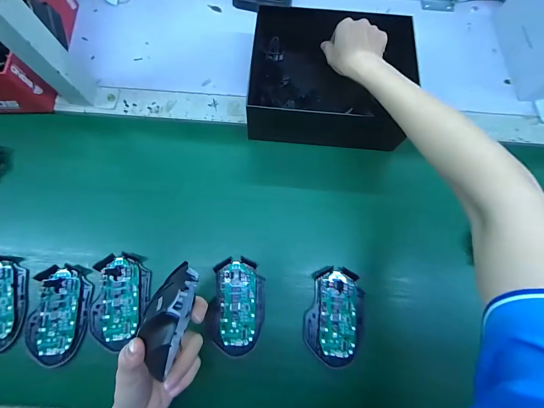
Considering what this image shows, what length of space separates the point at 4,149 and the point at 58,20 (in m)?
0.234

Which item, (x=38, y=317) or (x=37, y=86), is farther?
(x=37, y=86)

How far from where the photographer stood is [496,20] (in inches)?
19.79

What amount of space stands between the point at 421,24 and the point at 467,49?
0.096m

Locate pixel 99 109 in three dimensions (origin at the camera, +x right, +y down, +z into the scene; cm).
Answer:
(-28.5, -15.6, 43.0)

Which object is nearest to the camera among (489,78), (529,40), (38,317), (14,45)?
(14,45)

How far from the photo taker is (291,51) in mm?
460

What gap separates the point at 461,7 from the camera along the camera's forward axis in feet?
1.690

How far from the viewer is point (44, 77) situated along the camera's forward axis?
0.361 meters

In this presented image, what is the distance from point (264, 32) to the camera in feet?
1.428

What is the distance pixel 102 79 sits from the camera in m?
0.440

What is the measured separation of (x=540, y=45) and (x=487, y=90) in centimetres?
8.3

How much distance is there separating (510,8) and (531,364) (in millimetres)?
588

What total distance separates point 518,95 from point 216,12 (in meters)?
0.546

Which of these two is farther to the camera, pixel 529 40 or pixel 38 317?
pixel 529 40

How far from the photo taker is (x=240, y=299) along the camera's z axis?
363mm

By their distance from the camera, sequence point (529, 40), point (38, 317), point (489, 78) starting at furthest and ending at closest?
point (489, 78)
point (529, 40)
point (38, 317)

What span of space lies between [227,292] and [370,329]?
26.5cm

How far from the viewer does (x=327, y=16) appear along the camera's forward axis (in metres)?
0.435

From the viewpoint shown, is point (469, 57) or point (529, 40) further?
point (469, 57)

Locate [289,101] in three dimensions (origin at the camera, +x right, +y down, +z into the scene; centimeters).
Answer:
(2.6, -16.0, 42.0)

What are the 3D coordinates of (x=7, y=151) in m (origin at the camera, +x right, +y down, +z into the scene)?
(-0.415, -0.082, 0.406)

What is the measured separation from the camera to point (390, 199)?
469 millimetres
